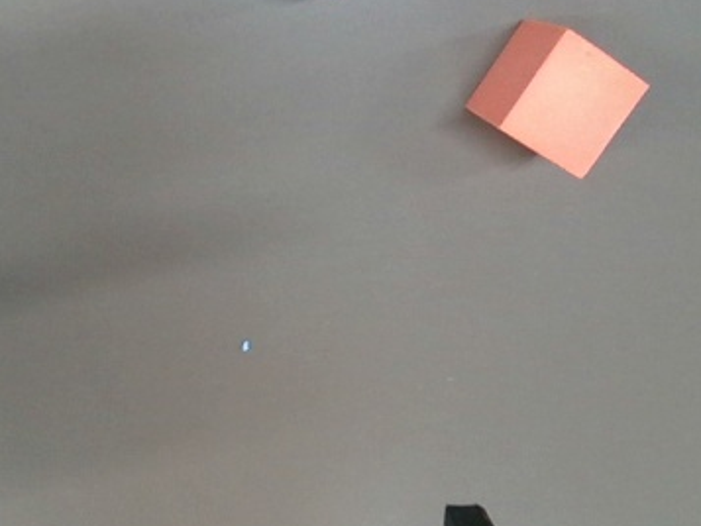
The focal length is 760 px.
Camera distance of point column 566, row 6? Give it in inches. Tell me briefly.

I'd estimate 18.1 inches.

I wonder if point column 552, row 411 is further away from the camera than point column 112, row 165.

yes

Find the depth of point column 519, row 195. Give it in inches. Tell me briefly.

Roughly 19.7 inches from the viewpoint.

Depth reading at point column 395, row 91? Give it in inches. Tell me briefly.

Its depth is about 18.1 inches.

